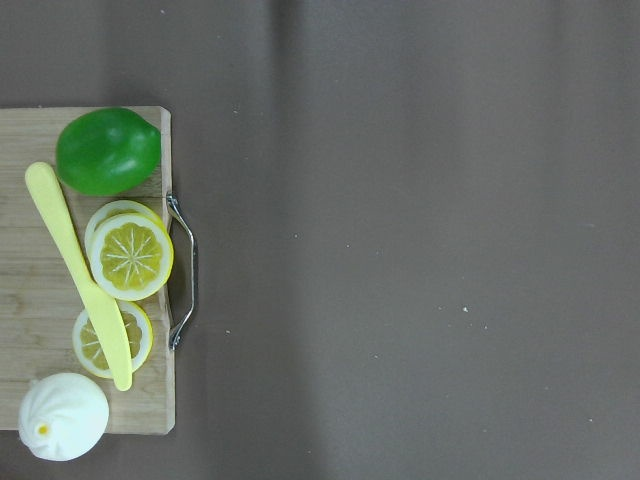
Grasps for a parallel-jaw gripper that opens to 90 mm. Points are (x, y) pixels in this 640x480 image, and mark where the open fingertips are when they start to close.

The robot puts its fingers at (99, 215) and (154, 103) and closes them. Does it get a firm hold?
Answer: Yes

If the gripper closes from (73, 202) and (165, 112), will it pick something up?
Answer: Yes

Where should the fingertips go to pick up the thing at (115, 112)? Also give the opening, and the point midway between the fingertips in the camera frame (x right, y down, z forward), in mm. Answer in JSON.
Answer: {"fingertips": [[87, 104], [144, 209]], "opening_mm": 82, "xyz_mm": [-140, -56, 316]}

